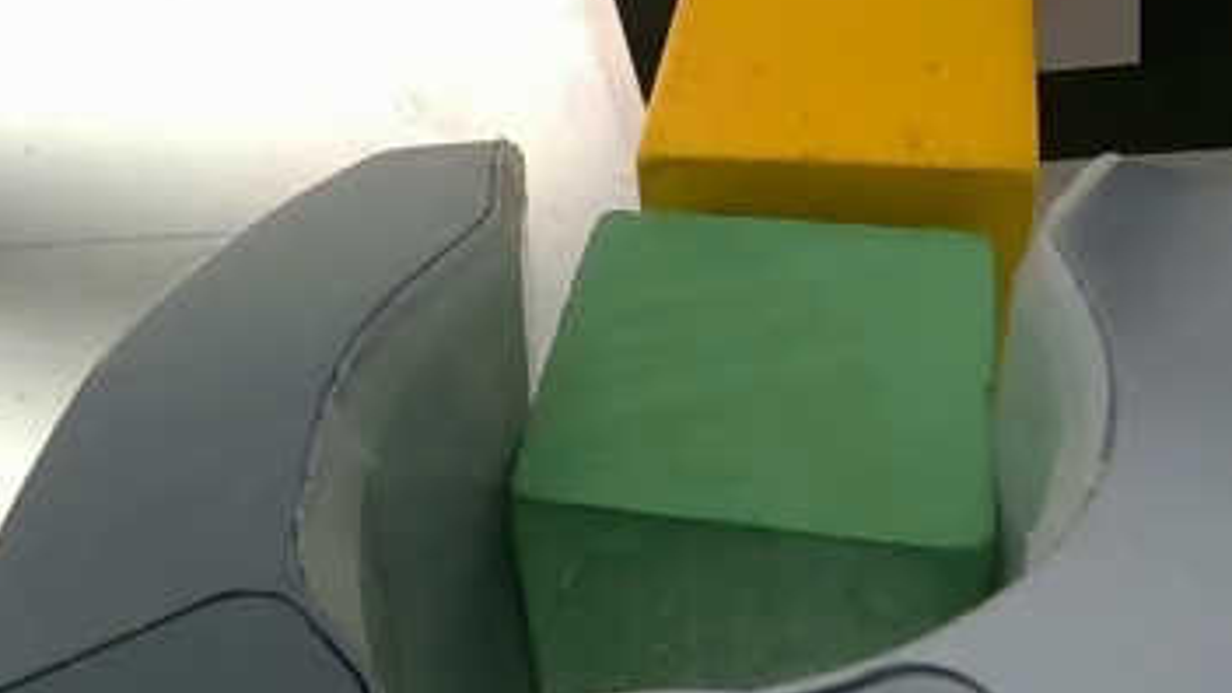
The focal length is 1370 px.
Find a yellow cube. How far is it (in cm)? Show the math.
Position in the image: (834, 85)
Edge pixels: (666, 46), (1035, 126)
Span in pixels = √((1035 − 666)² + (126 − 46)²) = 378 px
Real span ≈ 4.1 cm
Distance from the camera = focal length × real span / span in pixels = 1370 × 4.1 / 378 = 14.9 cm
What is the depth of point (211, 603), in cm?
7.4
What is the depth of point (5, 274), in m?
0.318
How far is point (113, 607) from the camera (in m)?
0.075
